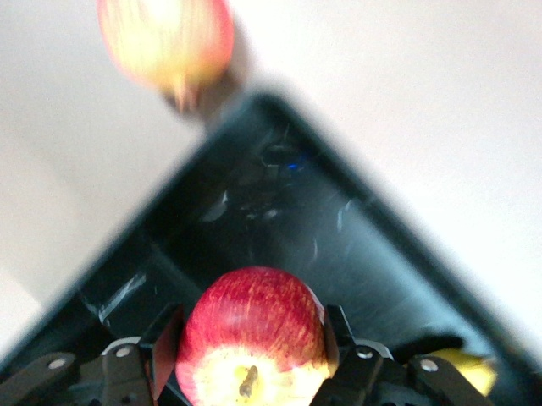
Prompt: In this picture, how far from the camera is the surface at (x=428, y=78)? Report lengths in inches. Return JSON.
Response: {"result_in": 8.6}

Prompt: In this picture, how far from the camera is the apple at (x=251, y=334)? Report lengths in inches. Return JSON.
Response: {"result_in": 5.0}

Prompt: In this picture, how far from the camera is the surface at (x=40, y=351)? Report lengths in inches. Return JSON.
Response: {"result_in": 11.2}

